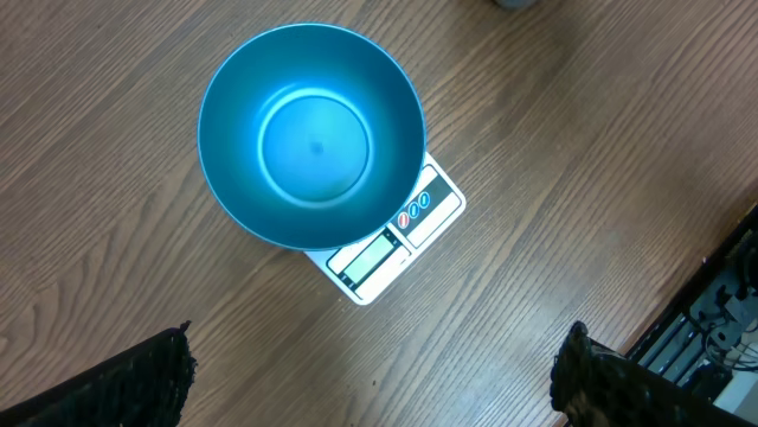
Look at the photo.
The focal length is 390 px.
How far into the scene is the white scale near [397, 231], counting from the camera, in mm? 379 millimeters
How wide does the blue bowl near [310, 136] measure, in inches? 6.6 inches
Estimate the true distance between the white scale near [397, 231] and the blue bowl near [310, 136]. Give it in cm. 12.2 centimeters
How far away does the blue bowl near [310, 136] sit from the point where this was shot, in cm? 34.3 centimeters
